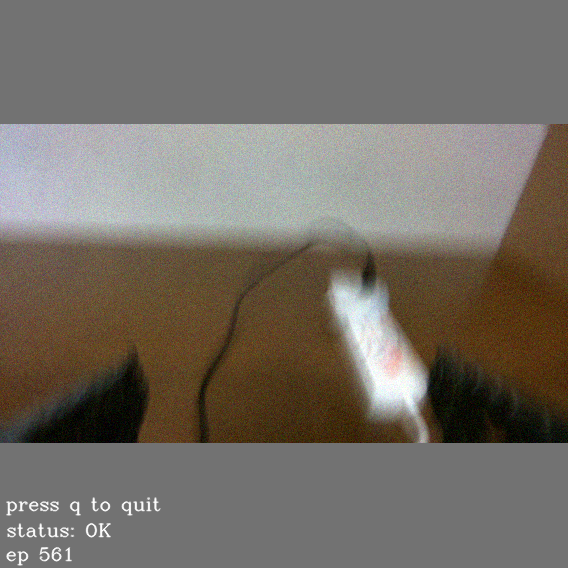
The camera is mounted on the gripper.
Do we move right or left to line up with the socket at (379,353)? right
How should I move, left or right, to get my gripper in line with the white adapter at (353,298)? right
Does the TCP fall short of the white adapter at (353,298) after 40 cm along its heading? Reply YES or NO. NO
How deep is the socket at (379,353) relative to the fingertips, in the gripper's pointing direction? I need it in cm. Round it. 18 cm
